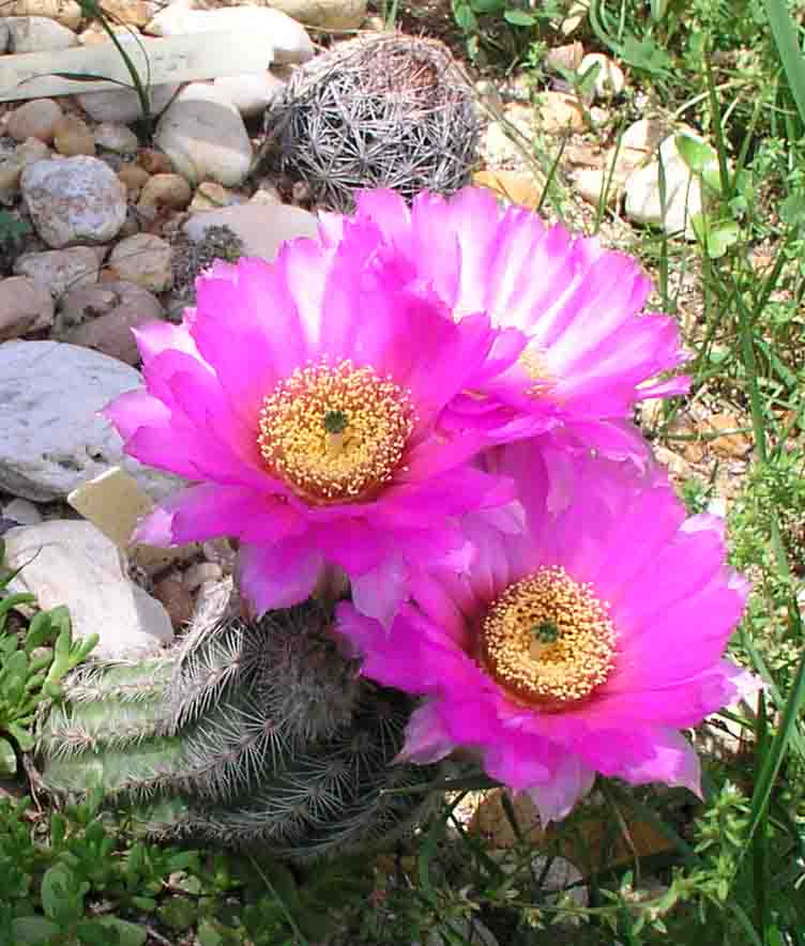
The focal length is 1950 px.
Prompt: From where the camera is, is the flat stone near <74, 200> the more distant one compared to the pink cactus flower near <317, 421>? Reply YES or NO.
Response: YES

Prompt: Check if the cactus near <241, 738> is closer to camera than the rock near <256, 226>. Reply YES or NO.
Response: YES

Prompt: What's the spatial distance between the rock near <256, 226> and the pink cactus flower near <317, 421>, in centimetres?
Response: I get 23.7 centimetres.

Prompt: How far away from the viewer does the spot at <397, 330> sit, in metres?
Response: Roughly 0.374 metres.

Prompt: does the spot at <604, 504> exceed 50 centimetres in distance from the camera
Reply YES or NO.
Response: NO

